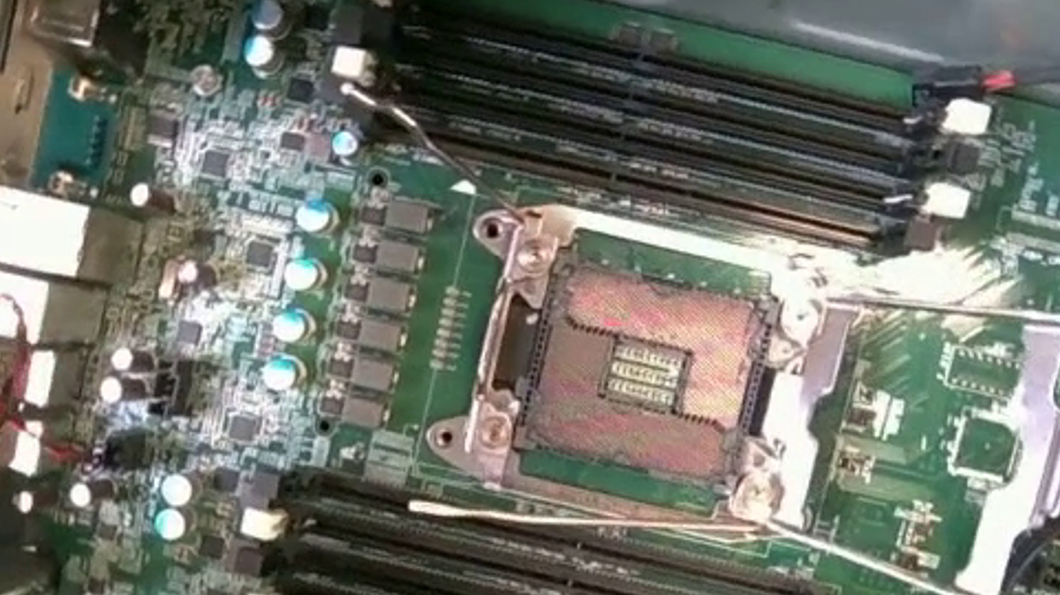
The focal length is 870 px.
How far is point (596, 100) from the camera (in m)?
0.223
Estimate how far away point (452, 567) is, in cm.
23.2
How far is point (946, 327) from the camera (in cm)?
22.6
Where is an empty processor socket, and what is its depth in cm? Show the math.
Location: (646, 366)
Endpoints: (541, 351), (757, 397)
Size in the image = sqrt((757 - 541)^2 + (397 - 351)^2) = 221 px
Physical size: about 5.8 cm
Distance from the camera = focal length * physical size / size in the image = 870 * 5.8 / 221 = 22.8 cm
